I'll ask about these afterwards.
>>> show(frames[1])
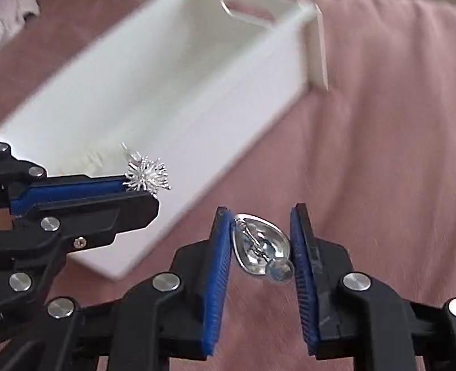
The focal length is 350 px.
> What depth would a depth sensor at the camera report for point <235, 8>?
About 14 in
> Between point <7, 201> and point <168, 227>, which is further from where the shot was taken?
Point <168, 227>
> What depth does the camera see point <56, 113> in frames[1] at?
About 13 in
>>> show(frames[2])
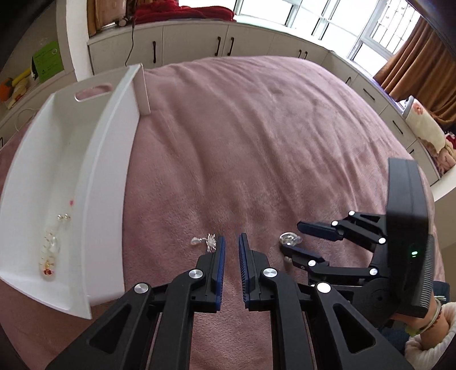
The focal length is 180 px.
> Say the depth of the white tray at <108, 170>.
About 5 in
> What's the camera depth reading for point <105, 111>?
About 5 in
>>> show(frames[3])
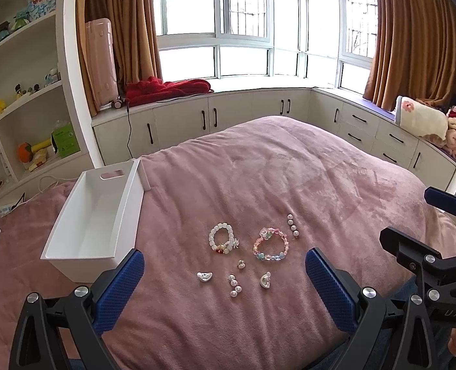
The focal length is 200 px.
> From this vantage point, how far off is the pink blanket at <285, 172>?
About 22 in
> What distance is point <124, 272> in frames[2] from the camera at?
About 6 in
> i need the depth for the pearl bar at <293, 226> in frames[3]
About 16 in
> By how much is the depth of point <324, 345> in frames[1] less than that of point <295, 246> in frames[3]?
12 in
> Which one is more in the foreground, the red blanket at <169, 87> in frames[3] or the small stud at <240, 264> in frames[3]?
The small stud
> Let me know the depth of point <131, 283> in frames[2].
About 6 in
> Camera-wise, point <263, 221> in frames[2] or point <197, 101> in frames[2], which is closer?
Point <263, 221> in frames[2]
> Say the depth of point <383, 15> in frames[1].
About 15 in
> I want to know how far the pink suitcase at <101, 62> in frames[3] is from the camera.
About 32 in
